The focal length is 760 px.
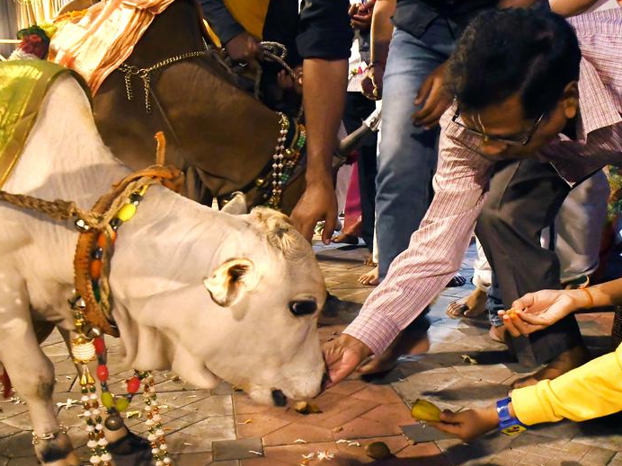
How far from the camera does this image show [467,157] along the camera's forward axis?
10.2ft

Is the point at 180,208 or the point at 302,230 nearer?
the point at 180,208

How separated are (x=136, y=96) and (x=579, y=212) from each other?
278 cm

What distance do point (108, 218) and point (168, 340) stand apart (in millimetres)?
464

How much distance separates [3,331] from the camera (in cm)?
265

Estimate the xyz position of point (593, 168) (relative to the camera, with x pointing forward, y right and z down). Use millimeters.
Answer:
(3100, 1190, -274)

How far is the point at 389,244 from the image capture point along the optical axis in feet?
12.4

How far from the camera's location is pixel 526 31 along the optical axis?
8.34 ft

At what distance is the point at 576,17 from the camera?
119 inches

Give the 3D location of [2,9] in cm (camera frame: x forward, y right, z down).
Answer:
(2268, -869, -634)

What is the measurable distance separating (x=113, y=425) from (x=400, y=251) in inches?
62.5

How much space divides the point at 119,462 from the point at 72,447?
0.24 meters

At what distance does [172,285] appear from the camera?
2485 mm

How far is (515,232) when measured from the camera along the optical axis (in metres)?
3.13

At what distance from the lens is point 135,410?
3592 mm

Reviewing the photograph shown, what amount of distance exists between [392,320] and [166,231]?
98 centimetres

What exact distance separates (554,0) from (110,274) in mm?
2818

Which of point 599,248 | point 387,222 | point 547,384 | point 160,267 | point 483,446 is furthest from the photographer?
point 599,248

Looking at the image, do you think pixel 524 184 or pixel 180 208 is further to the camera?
pixel 524 184

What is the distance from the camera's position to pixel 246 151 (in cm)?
423

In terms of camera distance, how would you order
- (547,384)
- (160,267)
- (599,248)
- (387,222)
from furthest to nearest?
(599,248)
(387,222)
(160,267)
(547,384)

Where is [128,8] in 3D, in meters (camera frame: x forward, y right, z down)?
(3.82, -0.88, -1.09)
